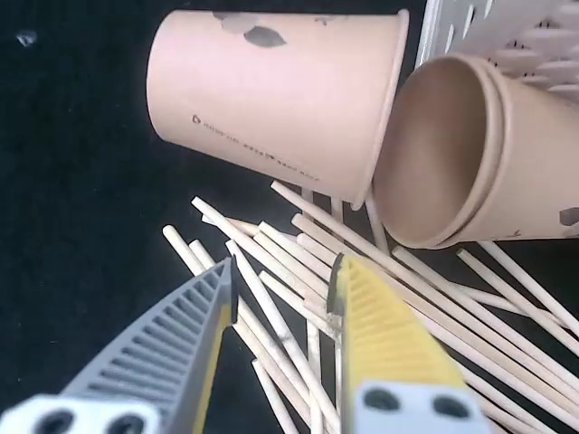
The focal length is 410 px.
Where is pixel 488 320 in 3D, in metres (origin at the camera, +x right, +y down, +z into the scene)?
(0.098, 0.051, 0.194)

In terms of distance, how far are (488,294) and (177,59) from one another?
175mm

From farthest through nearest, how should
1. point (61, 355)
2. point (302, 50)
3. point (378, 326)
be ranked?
point (61, 355) → point (302, 50) → point (378, 326)

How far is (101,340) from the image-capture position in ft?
0.63

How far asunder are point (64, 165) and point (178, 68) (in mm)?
89

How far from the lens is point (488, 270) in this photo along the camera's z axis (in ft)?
0.64

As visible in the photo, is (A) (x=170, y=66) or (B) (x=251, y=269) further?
(B) (x=251, y=269)

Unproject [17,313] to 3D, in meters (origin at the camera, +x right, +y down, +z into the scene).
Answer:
(-0.121, 0.047, 0.191)

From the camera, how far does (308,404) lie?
186mm

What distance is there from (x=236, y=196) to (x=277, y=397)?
96 mm

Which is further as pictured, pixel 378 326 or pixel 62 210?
pixel 62 210

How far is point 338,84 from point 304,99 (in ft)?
0.04

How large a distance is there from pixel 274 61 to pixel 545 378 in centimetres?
19.0

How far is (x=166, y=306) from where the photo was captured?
0.10 meters

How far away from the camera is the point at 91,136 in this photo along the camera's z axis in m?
0.20

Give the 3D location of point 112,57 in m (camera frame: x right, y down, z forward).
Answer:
(-0.081, -0.075, 0.202)

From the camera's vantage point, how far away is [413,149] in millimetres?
172

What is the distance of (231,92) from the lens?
0.14 meters

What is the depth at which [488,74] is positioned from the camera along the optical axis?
0.437 ft

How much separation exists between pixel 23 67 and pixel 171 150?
0.08m

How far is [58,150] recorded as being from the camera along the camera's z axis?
19.8 cm

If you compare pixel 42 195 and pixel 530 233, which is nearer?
pixel 530 233

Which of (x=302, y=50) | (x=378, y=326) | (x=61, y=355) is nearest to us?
(x=378, y=326)
